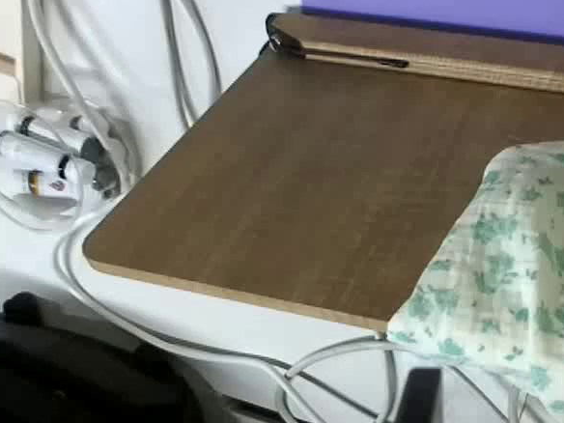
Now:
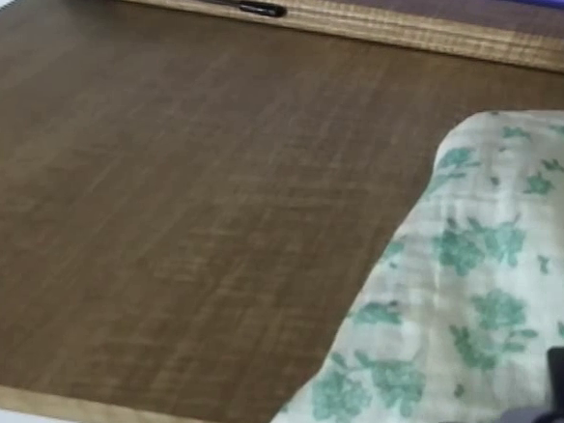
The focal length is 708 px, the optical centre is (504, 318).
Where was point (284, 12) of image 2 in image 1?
[407, 64]
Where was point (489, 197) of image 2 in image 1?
[503, 201]
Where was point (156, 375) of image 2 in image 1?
[342, 295]
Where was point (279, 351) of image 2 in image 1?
[397, 284]
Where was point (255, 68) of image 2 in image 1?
[389, 107]
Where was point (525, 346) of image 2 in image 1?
[512, 281]
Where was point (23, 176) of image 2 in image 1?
[271, 189]
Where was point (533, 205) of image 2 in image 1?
[524, 207]
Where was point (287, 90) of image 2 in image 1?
[407, 123]
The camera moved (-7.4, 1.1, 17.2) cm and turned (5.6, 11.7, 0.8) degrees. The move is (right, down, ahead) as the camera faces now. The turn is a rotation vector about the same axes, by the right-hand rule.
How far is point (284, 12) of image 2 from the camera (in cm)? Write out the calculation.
Same point in image 1: (407, 64)
Lens distortion: small
Without the rotation = (407, 64) rotated by (-5.6, -11.7, -0.8) degrees = (255, 132)
Disparity in y = 132 - 12 = 120 px
Pixels from centre = 132 - 318 = -186 px
Depth = (focal length * move down - pixels from centre * move ahead) / disparity = (708 * 1.1 - (-186) * 17.2) / 120 = (778.8 - (-3199.2)) / 120 = 3978 / 120 = 33.1 cm
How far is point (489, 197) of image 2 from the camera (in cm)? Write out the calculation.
Same point in image 1: (503, 201)
Lens distortion: small
Without the rotation = (503, 201) rotated by (-5.6, -11.7, -0.8) degrees = (356, 271)
Disparity in x = 356 - 489 = -133 px
Pixels from centre = 356 - 504 = -148 px
Depth = (focal length * move right - pixels from centre * move ahead) / disparity = (708 * (-7.4) - (-148) * 17.2) / (-133) = (-5239.2 - (-2545.6)) / (-133) = -2693.6 / (-133) = 20.3 cm
